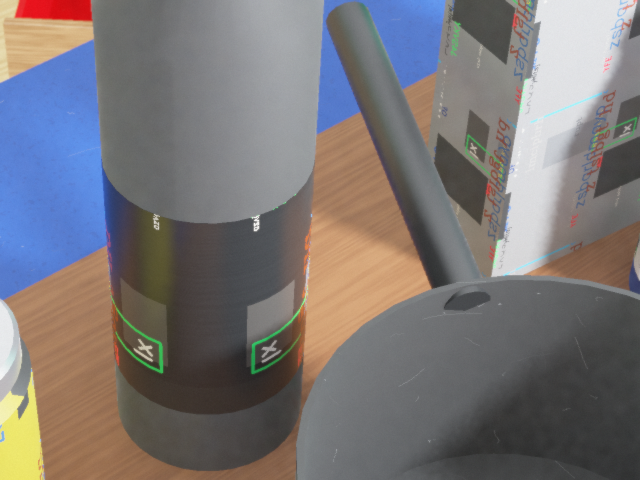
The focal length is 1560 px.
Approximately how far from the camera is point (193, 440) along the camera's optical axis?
70.3cm

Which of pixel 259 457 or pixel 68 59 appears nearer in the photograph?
pixel 259 457

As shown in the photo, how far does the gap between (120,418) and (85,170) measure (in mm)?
186

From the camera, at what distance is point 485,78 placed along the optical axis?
744 millimetres

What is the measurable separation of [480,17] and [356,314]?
166mm

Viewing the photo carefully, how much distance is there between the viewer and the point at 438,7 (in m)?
1.00

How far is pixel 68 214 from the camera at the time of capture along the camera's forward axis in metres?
0.84

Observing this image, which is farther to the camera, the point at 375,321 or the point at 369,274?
the point at 369,274

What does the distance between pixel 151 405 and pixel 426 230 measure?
147 millimetres

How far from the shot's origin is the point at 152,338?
66.5cm

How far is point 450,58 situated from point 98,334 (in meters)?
0.22

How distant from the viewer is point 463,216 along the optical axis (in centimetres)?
80.7

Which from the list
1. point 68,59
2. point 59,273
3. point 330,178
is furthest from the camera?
point 68,59

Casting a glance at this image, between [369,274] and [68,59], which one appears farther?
[68,59]

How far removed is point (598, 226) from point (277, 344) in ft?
0.77

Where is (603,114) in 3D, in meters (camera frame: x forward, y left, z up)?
(0.772, -0.140, 0.062)

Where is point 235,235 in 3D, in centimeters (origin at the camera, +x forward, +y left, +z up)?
(61.8, 3.4, 0.2)

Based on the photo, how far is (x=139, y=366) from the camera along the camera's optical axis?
2.246 ft

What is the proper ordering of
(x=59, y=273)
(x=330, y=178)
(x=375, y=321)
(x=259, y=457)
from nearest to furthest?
(x=375, y=321)
(x=259, y=457)
(x=59, y=273)
(x=330, y=178)

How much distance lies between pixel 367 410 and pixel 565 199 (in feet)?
0.64

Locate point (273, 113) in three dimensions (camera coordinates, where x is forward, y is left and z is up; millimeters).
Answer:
(585, 17, 47)

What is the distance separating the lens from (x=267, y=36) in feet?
1.85

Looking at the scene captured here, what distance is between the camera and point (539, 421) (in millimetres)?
711
